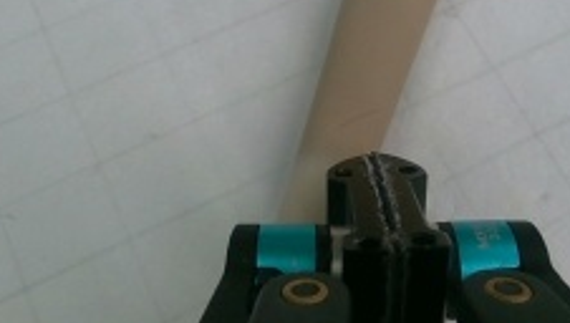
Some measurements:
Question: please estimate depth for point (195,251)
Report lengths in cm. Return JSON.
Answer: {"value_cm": 11.9}

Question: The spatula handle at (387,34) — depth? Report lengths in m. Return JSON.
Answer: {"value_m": 0.112}

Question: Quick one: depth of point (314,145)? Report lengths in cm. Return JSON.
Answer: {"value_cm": 11.0}

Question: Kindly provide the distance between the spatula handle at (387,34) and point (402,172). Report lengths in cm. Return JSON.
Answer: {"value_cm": 3.4}

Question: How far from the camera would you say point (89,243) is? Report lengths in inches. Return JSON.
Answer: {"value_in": 4.7}

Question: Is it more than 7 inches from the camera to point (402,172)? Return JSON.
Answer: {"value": false}

